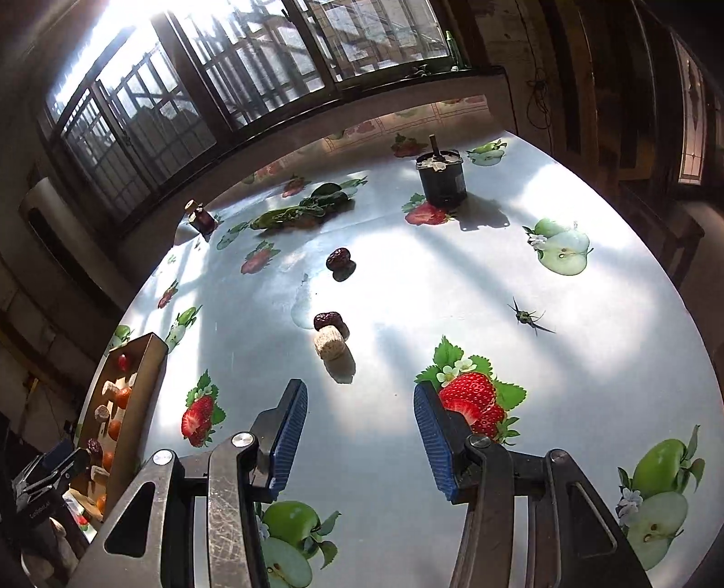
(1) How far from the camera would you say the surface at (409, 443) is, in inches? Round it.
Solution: approximately 7 inches
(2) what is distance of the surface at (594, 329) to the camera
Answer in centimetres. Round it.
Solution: approximately 16 centimetres
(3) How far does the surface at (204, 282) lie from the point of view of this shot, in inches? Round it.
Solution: approximately 18 inches
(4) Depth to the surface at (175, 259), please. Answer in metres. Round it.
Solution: approximately 0.63 metres
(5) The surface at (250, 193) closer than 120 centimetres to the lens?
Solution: yes
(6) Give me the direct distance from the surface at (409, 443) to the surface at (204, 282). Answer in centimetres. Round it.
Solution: approximately 44 centimetres
